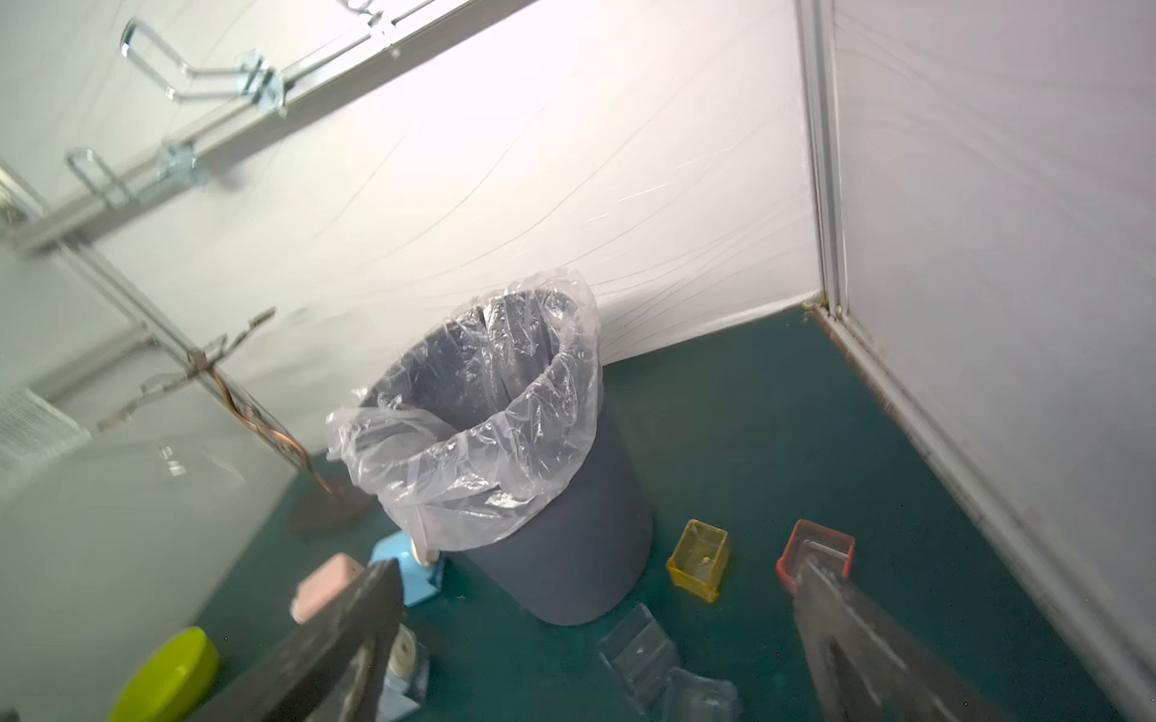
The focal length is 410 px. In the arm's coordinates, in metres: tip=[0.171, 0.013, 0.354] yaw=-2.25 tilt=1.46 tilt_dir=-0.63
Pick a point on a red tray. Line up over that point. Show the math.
Red tray: pixel (816, 549)
Where the gripper would land: below the image
Offset right in the image: about 0.098 m
Offset up in the image: about 0.191 m
Image right, in the arm's axes = (cos(yaw), sin(yaw)) = (cos(-2.25), sin(-2.25)) = (-0.628, -0.778)
Image up, in the arm's axes = (-sin(yaw), cos(yaw)) = (0.778, -0.628)
Move = offset right * image right + offset up * image up = 0.098 * (-0.628, -0.778) + 0.191 * (0.778, -0.628) = (0.087, -0.196) m
Goal = tip + move = (0.171, 0.013) + (0.087, -0.196) = (0.258, -0.183) m
Distance to move = sqrt(0.087^2 + (-0.196)^2) = 0.214 m
Lined up already (within 0.02 m)? 0.214 >= 0.02, so no
